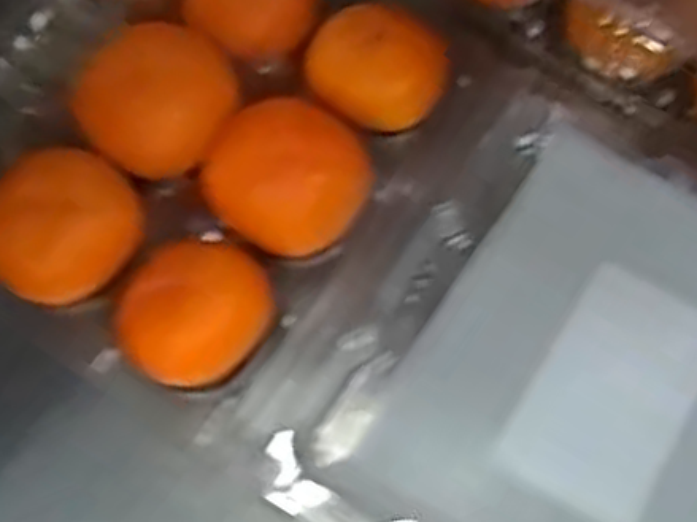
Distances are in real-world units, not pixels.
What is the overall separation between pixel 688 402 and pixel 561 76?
0.487ft

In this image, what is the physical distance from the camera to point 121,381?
420 mm

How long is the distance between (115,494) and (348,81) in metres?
0.186

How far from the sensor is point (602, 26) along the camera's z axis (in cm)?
43.4

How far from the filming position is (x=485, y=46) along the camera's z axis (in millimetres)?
449

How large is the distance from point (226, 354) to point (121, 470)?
6.8 cm

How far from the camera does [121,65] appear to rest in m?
0.411

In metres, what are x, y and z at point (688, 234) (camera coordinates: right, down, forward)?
(0.142, -0.011, 0.419)

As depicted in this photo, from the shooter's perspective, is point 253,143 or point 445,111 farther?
point 445,111

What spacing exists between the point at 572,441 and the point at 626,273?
76 mm

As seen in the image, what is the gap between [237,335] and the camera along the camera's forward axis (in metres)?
0.387

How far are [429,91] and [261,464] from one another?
0.164m

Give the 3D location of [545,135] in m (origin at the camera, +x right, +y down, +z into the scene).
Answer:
(0.086, -0.055, 0.445)

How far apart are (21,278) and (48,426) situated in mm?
62

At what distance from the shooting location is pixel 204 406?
41.4 centimetres

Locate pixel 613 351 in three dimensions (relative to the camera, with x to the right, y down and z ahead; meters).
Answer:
(0.108, 0.037, 0.413)

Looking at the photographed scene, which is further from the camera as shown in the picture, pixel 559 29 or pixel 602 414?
pixel 559 29

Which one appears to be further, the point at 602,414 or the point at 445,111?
the point at 445,111

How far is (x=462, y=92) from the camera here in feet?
1.463

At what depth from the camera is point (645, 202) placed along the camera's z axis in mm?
427

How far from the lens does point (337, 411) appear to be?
407mm
